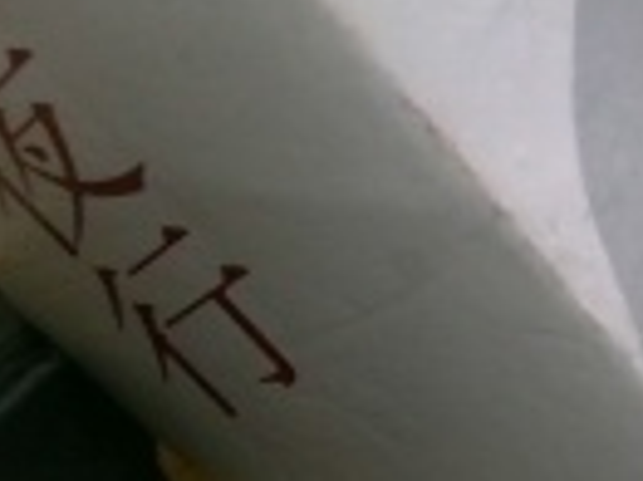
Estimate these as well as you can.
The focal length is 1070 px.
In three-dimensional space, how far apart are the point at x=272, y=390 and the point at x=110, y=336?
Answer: 1.1 centimeters
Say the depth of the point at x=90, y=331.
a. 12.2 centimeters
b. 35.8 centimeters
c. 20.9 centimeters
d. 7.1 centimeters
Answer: d. 7.1 centimeters
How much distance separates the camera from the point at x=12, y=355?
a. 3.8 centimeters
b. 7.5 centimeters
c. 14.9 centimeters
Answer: b. 7.5 centimeters
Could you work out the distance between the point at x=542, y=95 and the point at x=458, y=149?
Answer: 0.6 centimeters
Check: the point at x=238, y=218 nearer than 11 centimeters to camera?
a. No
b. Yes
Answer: b. Yes
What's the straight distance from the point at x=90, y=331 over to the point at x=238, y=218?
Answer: 1.7 centimeters
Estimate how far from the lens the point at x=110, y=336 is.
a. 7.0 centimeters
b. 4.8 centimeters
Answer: a. 7.0 centimeters
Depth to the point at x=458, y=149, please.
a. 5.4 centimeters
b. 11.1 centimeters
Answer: a. 5.4 centimeters
